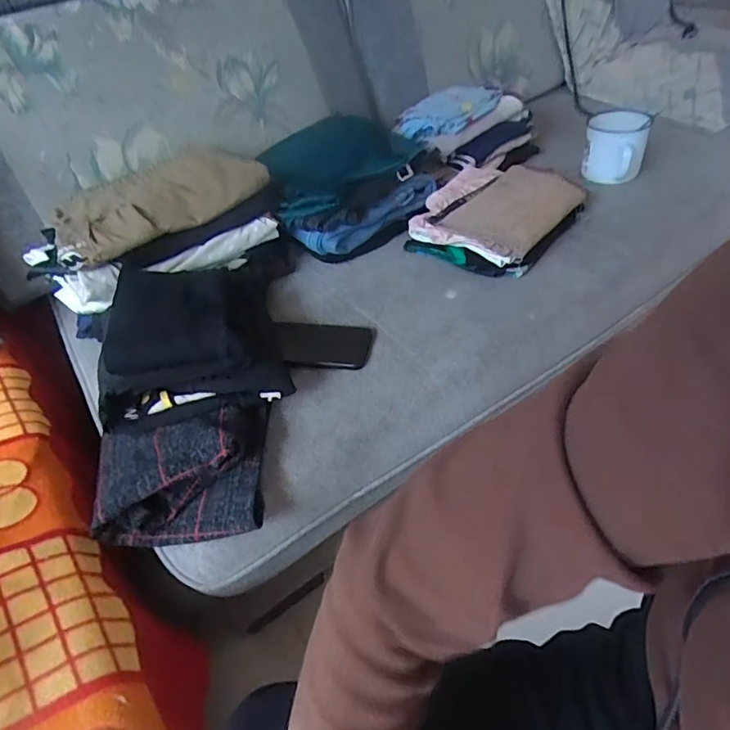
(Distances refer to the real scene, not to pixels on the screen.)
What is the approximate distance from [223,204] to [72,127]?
276 millimetres

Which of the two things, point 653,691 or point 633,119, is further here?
point 633,119

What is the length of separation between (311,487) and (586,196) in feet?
2.211

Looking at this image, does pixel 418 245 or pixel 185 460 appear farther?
pixel 418 245

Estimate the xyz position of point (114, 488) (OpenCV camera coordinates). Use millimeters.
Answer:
(-262, 129, 528)

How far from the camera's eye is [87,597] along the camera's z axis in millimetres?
493

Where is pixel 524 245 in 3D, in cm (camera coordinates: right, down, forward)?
(23.2, -17.5, 73.7)

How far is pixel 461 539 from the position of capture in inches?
8.96

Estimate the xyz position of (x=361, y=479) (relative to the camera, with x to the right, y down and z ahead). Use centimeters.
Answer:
(-0.4, 13.9, 61.3)

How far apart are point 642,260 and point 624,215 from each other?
0.104 meters

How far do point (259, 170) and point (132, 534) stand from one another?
55.2cm

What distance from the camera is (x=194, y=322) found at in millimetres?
568

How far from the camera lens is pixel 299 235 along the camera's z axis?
83.8 centimetres

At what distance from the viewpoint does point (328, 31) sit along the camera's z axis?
3.460 ft

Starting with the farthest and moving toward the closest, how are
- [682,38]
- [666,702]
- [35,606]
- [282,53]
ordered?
[682,38] > [282,53] > [35,606] > [666,702]

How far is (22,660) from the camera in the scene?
0.438 metres

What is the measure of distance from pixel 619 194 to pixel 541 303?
0.331 m

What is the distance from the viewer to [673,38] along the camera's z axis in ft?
3.814

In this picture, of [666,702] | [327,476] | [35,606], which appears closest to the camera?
[666,702]

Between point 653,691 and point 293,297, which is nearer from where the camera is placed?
point 653,691

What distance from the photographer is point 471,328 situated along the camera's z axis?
70.4 cm

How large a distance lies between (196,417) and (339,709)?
1.248 ft

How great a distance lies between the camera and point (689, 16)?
1.187 metres
